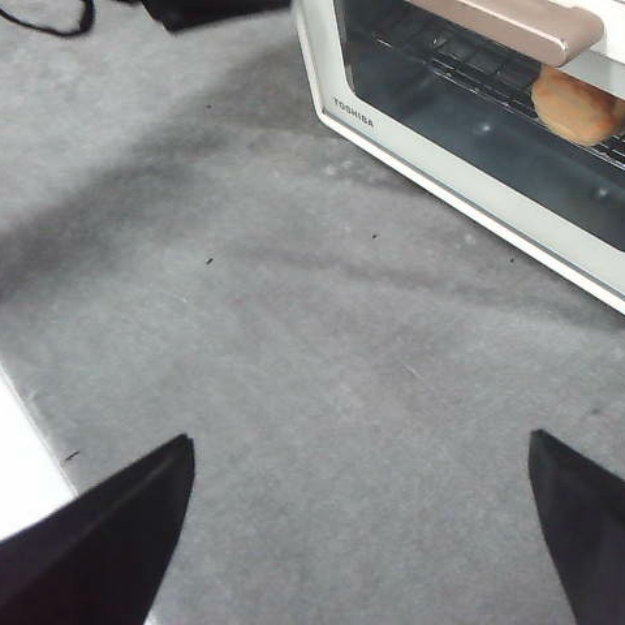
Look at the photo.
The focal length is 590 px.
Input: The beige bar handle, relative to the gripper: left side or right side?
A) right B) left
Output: A
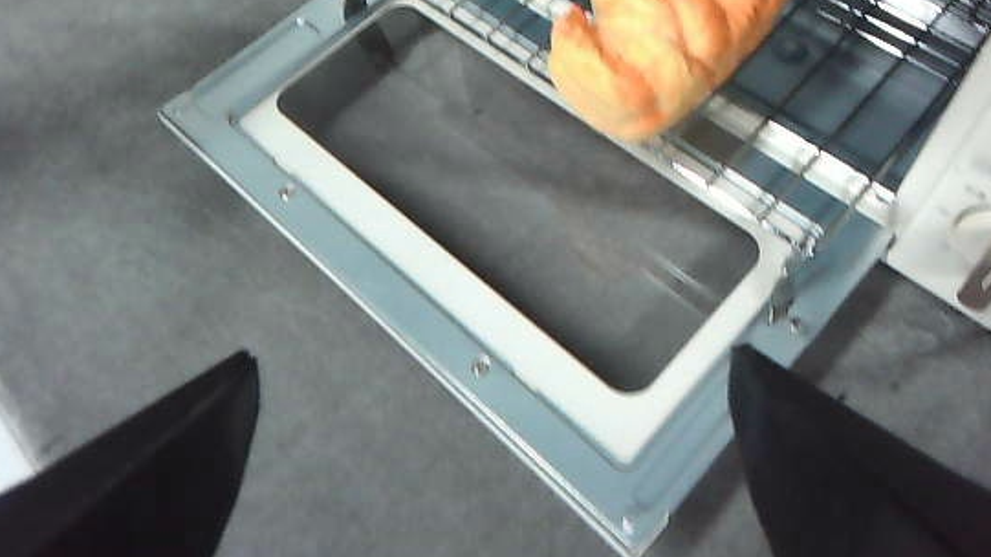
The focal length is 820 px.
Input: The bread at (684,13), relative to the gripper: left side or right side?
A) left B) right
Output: B
